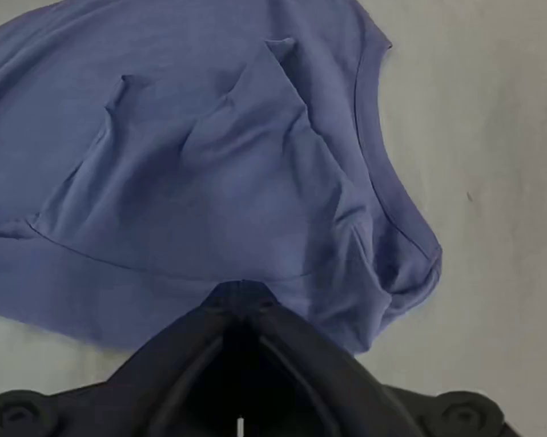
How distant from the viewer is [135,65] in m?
0.252

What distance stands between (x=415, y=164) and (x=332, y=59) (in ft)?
0.357

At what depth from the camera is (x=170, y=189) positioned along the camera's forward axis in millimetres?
201

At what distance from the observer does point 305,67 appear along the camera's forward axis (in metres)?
0.229

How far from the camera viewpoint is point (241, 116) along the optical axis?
0.702 feet

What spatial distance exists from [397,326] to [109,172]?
0.207 metres

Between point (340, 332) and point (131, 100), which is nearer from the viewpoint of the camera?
point (340, 332)

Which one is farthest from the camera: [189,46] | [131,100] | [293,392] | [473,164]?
[189,46]

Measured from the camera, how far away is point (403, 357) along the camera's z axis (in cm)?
15.9

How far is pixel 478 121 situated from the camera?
210 mm

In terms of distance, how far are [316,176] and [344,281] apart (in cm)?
6.5

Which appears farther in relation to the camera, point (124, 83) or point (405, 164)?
point (124, 83)

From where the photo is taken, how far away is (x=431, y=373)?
0.506ft

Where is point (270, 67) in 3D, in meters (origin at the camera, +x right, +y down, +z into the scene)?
(-0.001, -0.113, 0.225)

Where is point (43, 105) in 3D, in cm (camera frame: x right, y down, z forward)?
(-22.2, -10.1, 24.6)

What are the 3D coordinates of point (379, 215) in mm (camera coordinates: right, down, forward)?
(63, 0, 188)

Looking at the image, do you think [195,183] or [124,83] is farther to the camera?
[124,83]

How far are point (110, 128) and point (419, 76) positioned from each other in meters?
0.250

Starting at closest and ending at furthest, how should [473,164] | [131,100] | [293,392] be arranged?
1. [293,392]
2. [473,164]
3. [131,100]

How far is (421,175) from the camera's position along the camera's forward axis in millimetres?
198

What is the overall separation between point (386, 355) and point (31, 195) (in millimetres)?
269

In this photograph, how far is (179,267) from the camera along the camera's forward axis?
7.15 inches

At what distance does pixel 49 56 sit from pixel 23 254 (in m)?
0.235
